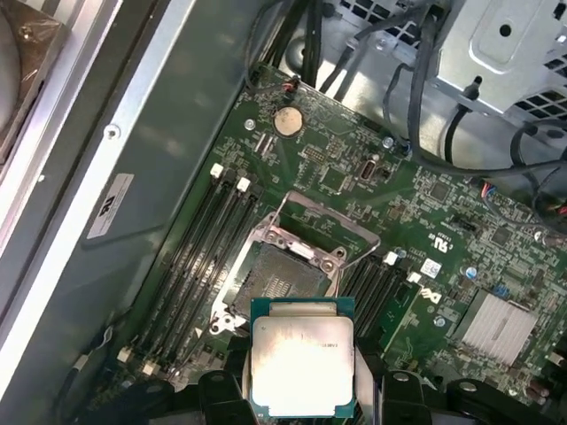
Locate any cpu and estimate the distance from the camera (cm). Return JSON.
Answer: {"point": [302, 359], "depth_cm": 14.1}
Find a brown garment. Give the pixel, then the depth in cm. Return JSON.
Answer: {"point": null, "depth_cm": null}
